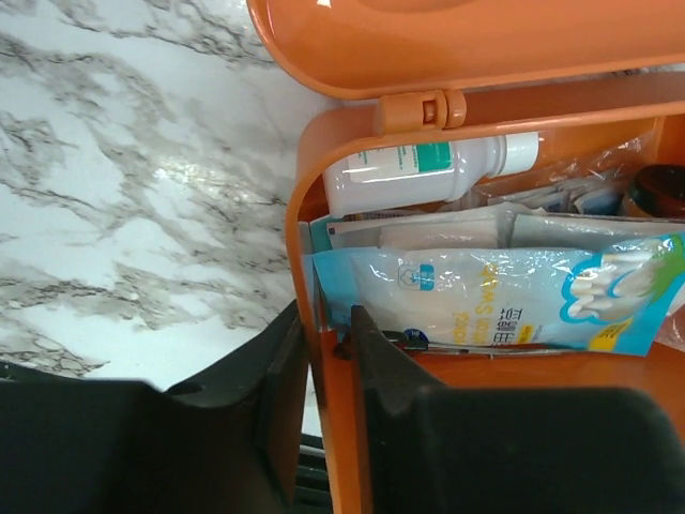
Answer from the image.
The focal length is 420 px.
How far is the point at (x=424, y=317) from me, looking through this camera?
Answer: 179 mm.
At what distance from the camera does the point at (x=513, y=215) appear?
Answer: 172 mm.
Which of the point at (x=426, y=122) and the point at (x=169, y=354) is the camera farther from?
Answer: The point at (x=169, y=354).
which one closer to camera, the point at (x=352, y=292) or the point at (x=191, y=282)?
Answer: The point at (x=352, y=292).
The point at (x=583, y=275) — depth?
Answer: 171 mm.
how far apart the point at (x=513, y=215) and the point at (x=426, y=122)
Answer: 80 mm.
